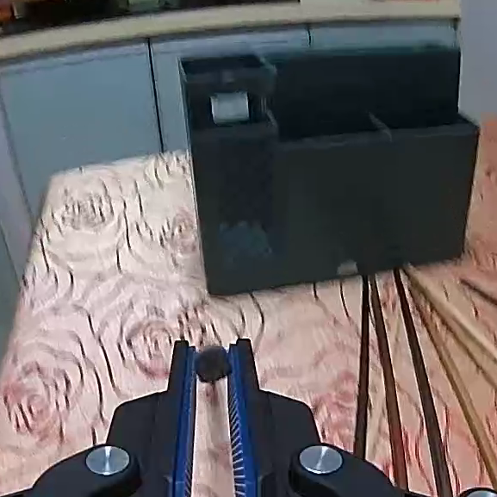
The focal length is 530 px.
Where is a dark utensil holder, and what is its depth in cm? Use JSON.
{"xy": [332, 164], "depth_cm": 34.6}
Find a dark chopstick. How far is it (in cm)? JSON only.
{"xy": [413, 339], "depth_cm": 32.5}
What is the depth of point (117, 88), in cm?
118.5
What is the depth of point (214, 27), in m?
1.138
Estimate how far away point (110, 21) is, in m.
1.127
